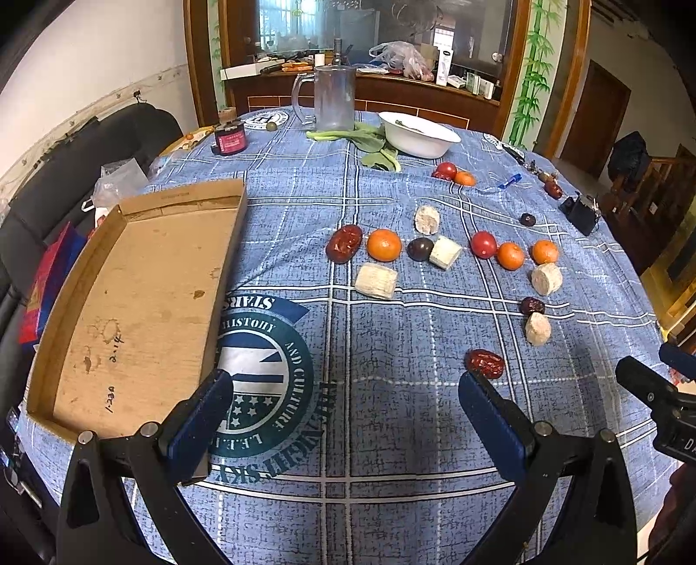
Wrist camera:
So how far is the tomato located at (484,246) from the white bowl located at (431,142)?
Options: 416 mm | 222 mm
222 mm

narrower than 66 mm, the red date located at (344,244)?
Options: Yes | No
Yes

